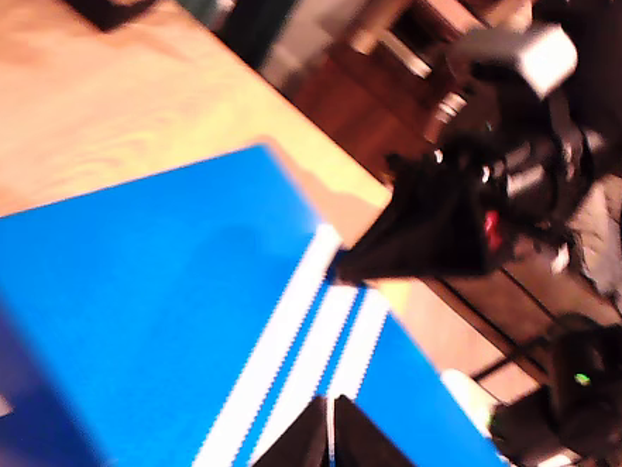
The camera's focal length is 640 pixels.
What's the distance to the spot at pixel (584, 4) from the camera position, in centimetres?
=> Depth: 34.0 cm.
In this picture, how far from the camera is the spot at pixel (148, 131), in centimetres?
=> 57.1 cm, roughly.
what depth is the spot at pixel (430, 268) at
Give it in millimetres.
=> About 363 mm.
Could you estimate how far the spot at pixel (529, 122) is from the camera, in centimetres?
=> Close to 37.3 cm.
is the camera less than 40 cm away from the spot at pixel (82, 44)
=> no
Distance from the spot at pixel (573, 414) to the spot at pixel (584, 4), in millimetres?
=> Looks like 329 mm.
